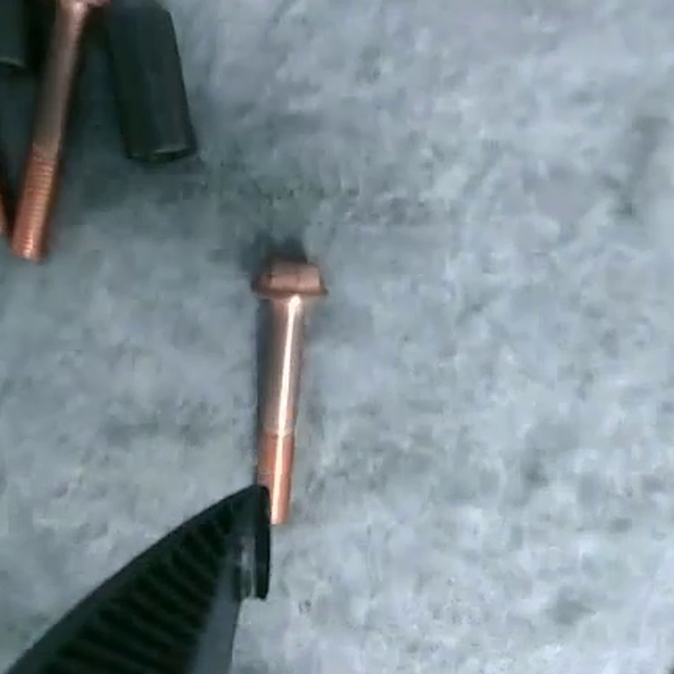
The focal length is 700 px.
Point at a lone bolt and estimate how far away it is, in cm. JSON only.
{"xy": [281, 384], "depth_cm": 19.0}
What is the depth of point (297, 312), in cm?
18.4
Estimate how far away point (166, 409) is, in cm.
19.8
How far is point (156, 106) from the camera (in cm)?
17.1
